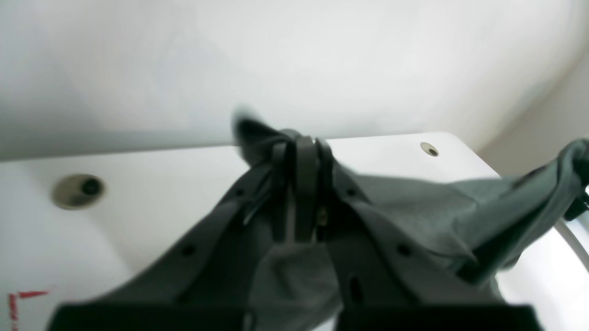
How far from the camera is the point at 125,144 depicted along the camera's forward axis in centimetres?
49.3

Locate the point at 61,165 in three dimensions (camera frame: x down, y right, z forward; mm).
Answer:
(-5, -400, 415)

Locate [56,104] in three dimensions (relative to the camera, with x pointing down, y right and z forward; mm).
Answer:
(-104, -393, 398)

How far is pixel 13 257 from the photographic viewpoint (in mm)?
317

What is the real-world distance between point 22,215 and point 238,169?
325 mm

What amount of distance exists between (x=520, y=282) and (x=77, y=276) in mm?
801

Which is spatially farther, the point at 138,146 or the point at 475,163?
the point at 475,163

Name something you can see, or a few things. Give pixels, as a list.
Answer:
- t-shirt (414, 202)

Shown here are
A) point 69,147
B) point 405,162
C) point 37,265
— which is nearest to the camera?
point 37,265

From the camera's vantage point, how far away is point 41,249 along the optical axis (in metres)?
0.331

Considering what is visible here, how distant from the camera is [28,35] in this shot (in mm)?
324

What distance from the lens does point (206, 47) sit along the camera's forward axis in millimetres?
421

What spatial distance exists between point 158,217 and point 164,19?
30.6 cm

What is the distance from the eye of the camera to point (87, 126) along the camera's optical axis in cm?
44.3

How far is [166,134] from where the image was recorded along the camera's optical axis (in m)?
0.514

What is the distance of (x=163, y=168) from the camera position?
1.547 ft

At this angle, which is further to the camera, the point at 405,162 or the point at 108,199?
the point at 405,162

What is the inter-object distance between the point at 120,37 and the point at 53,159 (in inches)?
9.48
